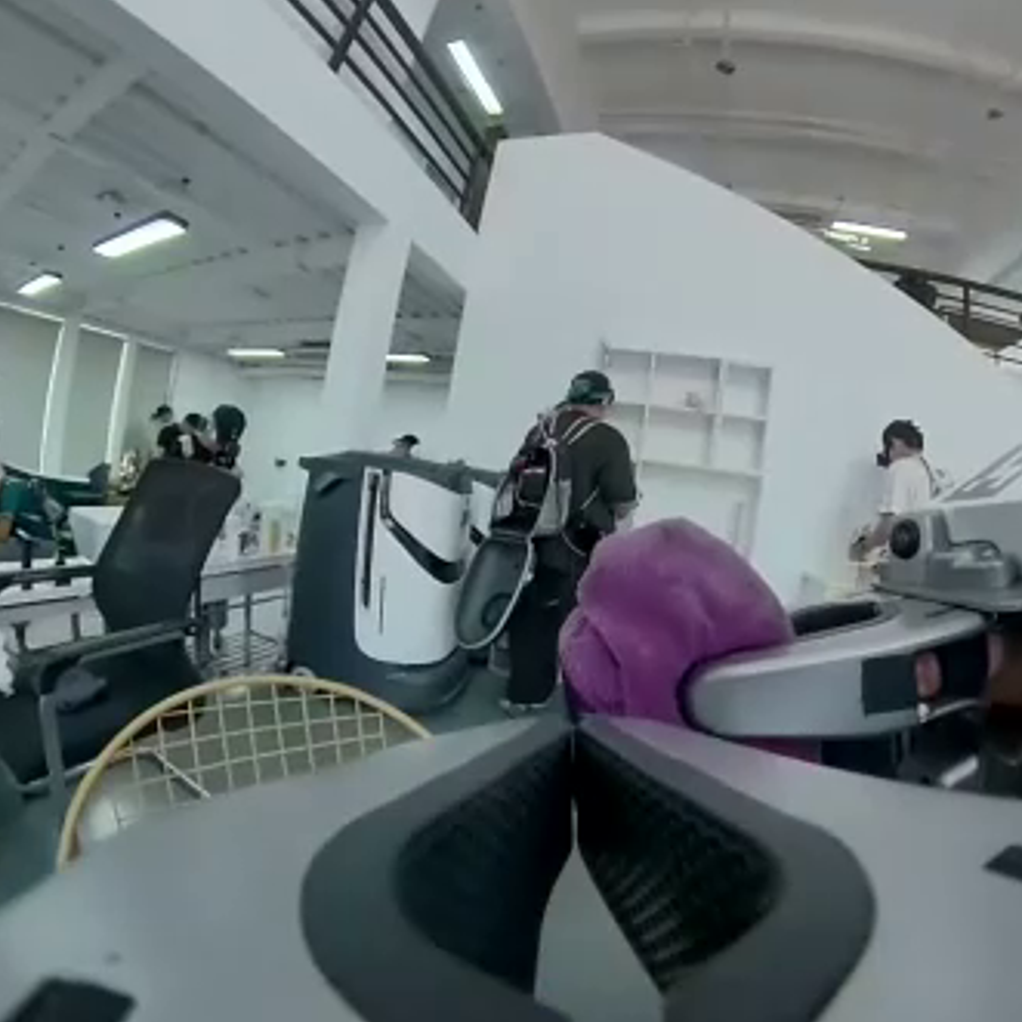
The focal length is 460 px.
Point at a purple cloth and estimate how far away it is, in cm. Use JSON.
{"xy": [668, 612], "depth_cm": 15.4}
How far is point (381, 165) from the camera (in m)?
2.10
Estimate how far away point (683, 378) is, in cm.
262.6
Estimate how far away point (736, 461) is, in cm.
254.1
